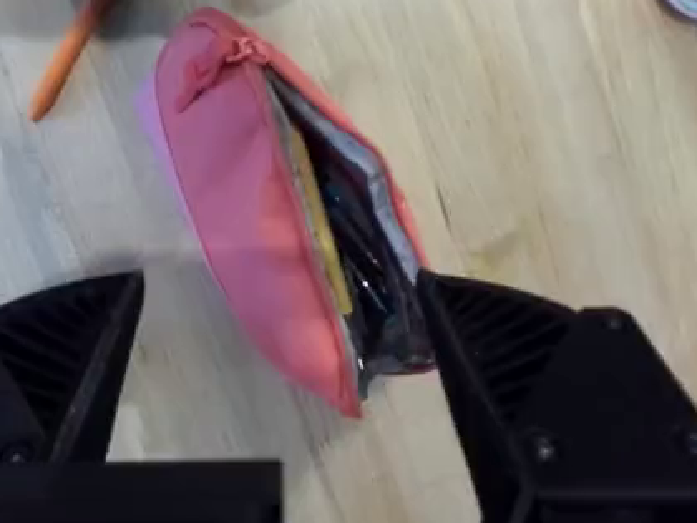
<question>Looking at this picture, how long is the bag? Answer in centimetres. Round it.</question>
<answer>22 centimeters</answer>
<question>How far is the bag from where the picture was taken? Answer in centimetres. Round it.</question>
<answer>30 centimeters</answer>
